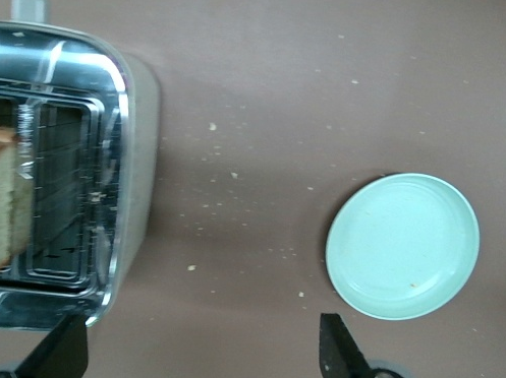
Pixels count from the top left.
Operator: Suppose a half-photo thumbnail must exclude the toaster. Which half, right or left, should it show?
(A) right
(B) left
Robot: A
Operator: I want a half-size crop that includes the blue plate at 403,239. Which half do I discard, right or left?
(A) right
(B) left
Robot: B
Operator: Using clock directions with 12 straight ahead, is the toaster nearer 9 o'clock or 3 o'clock for someone behind the camera facing the same way?
(A) 9 o'clock
(B) 3 o'clock
Robot: A
